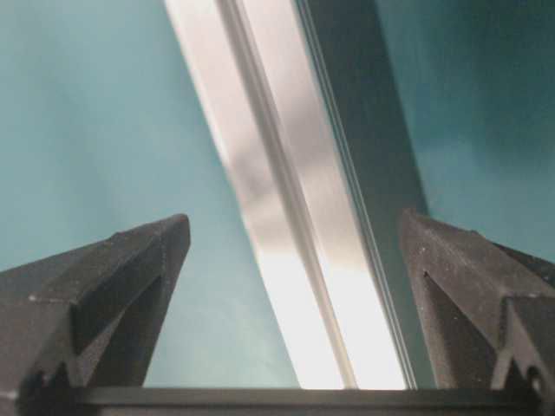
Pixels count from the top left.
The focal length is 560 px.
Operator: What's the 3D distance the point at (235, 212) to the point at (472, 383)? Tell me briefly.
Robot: That's roughly 114 mm.
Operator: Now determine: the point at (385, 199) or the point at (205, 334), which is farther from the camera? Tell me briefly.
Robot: The point at (205, 334), by depth.
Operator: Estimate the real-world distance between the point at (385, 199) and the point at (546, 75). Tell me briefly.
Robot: I get 65 mm.
